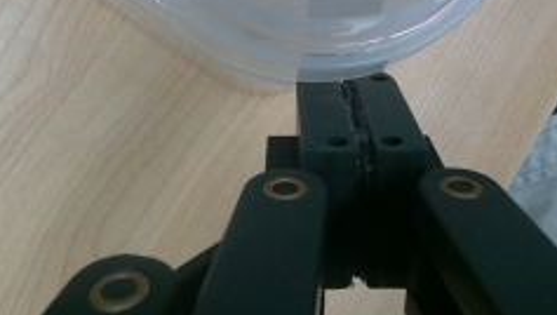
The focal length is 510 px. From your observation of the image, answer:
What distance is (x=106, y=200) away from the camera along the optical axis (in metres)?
0.203

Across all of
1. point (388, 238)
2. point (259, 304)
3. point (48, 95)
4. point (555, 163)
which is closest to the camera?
point (259, 304)

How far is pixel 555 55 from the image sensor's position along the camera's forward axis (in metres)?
0.220

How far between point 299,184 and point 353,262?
0.79 inches

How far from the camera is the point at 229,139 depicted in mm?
206

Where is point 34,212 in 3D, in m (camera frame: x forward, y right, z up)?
(0.200, -0.093, -0.021)

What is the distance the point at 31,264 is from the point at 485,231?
183 mm

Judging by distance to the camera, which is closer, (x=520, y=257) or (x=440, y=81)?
(x=520, y=257)

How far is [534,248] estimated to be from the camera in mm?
63

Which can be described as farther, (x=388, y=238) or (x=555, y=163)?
(x=555, y=163)

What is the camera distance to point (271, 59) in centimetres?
20.3

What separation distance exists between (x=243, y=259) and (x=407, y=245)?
3.6 centimetres

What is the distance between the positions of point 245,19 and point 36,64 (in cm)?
8.2

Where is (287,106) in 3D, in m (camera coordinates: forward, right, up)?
(0.208, 0.004, 0.021)

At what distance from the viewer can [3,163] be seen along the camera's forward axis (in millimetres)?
198

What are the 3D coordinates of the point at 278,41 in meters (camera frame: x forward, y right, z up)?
(0.200, 0.000, 0.047)

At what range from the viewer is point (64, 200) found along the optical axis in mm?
201

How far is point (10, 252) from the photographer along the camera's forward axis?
0.200 meters

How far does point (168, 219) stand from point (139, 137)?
0.112 ft

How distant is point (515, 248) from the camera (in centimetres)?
6.3

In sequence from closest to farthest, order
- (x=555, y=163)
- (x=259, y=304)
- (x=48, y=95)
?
(x=259, y=304) → (x=48, y=95) → (x=555, y=163)

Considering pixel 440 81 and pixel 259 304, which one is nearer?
pixel 259 304

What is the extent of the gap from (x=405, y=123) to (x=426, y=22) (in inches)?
5.19
